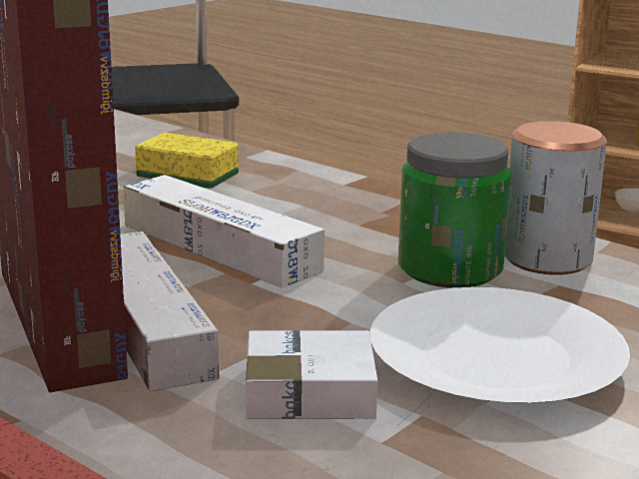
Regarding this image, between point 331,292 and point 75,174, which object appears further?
point 331,292

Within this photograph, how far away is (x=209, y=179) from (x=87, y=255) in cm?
40.7

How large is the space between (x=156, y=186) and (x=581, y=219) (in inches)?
14.33

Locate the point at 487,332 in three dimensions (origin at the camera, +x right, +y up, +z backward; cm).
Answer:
(11.9, -6.6, -78.0)

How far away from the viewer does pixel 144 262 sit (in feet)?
2.645

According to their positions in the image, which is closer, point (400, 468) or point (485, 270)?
point (400, 468)

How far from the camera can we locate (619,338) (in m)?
0.748

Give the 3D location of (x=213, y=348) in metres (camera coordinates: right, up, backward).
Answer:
(-0.068, -0.070, -0.708)

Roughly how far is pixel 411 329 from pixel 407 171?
14.4cm

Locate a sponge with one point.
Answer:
(188, 159)

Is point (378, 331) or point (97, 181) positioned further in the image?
point (378, 331)

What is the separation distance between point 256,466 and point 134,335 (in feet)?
0.477

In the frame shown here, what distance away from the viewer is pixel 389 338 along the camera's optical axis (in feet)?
2.456

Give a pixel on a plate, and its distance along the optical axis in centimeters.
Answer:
(499,344), 76.2 centimeters

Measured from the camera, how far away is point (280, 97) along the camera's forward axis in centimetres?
458.9

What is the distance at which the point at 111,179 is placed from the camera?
2.182 ft

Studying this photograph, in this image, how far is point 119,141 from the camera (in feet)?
4.029

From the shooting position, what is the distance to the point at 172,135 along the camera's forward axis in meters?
1.136

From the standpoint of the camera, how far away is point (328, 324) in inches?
31.38
